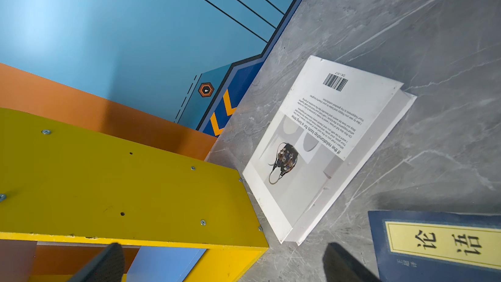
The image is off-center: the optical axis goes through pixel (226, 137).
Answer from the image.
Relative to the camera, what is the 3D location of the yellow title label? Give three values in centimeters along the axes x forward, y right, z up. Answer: (21.9, 20.4, -10.2)
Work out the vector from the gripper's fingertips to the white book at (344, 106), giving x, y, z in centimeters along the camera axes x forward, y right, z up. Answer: (19.9, 17.5, 9.0)
